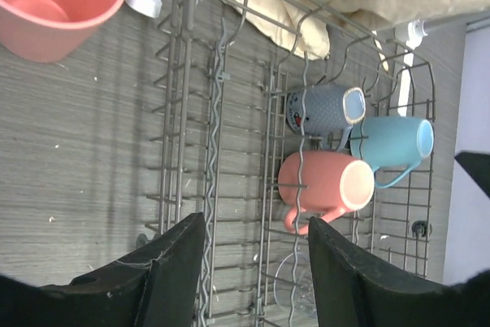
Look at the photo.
Q1. If air were blown at the salmon-pink cup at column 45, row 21 from the photo's middle outward, which way would the salmon-pink cup be pushed, left or right?
A) left
B) right
A1. A

Q2. Reading the picture as a north-up map, is the salmon-pink cup further south than the pink mug at column 338, row 180?
A) yes
B) no
A2. B

Q3. If the arm picks up objects in order from the left of the image to the right, which does it grab first, the salmon-pink cup or the pink mug at column 338, row 180?
A) the salmon-pink cup
B) the pink mug
A3. A

Q4. From the camera's view, which side of the grey-blue mug at column 335, row 106, left or right, is farther from the gripper?
A) right
B) left
A4. A

Q5. Scanning upward from the bottom edge of the image, which of the pink mug at column 338, row 180 or the salmon-pink cup do you hit first?
A) the salmon-pink cup
B) the pink mug
A5. B

Q6. Swinging the camera to the right, is the grey-blue mug at column 335, row 106 lost from view earlier or later than the middle of the current shot?
A) earlier
B) later
A6. B

